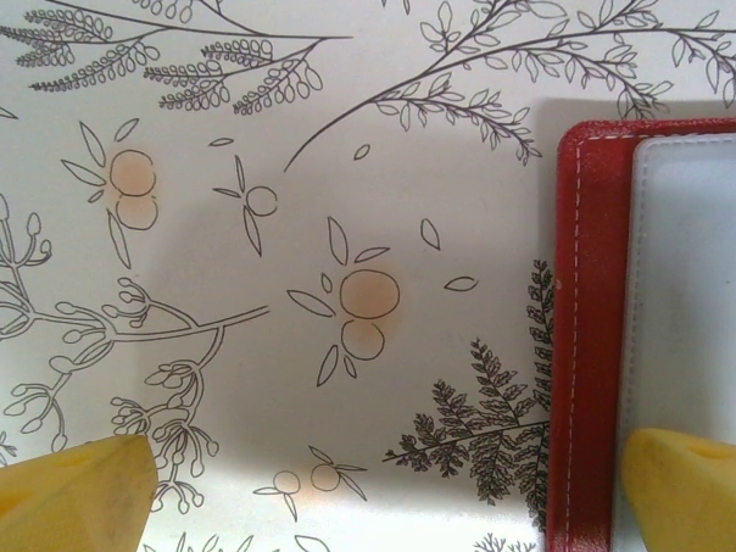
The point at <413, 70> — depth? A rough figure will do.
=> It's about 10cm away.
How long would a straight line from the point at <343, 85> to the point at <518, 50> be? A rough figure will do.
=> Best guess: 4cm.
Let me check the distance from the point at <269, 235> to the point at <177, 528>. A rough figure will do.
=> About 7cm.
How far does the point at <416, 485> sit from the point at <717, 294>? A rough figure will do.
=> Roughly 7cm.
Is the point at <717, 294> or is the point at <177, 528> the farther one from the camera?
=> The point at <177, 528> is the more distant one.
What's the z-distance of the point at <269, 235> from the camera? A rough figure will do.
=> About 10cm.
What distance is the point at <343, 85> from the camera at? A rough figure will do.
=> 10cm from the camera.
